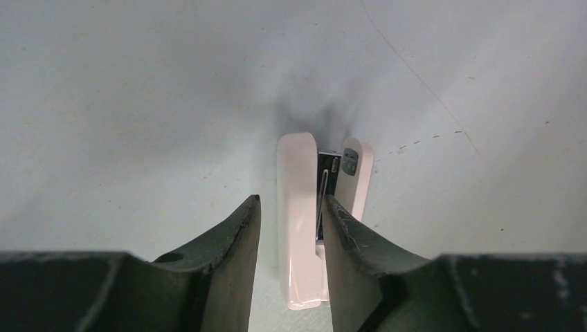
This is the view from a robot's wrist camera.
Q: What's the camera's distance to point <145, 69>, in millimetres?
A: Roughly 149 millimetres from the viewpoint.
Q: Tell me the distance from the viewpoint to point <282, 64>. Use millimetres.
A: I'd estimate 167 millimetres.
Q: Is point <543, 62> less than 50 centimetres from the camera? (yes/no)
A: yes
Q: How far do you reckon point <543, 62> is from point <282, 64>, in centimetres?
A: Straight line: 20.1 centimetres.
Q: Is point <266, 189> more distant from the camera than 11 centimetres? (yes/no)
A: yes
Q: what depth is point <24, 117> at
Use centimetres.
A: Estimated at 13.9 centimetres.
